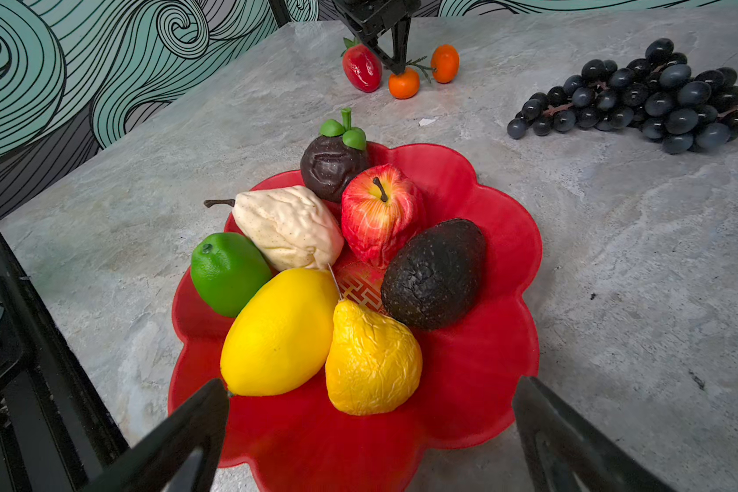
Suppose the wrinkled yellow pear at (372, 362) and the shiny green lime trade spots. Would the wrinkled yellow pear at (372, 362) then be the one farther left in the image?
Yes
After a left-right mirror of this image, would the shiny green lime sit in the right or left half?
Right
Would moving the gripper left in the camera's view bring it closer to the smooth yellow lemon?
Yes
